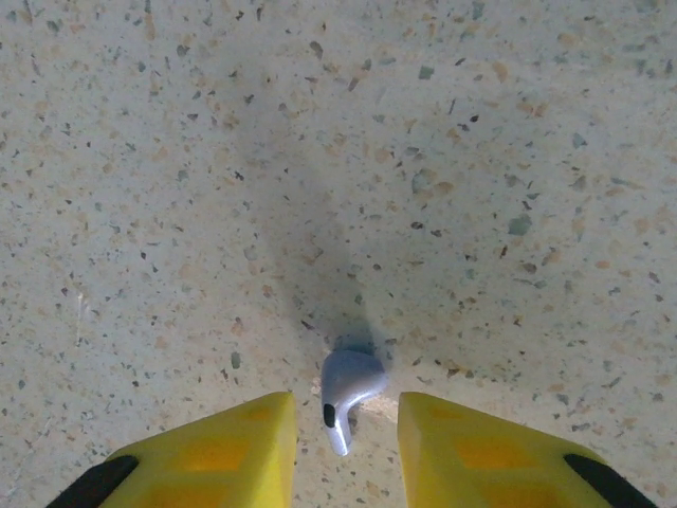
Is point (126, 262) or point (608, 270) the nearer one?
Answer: point (608, 270)
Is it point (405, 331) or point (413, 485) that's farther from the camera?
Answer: point (405, 331)
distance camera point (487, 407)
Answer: 0.104 metres
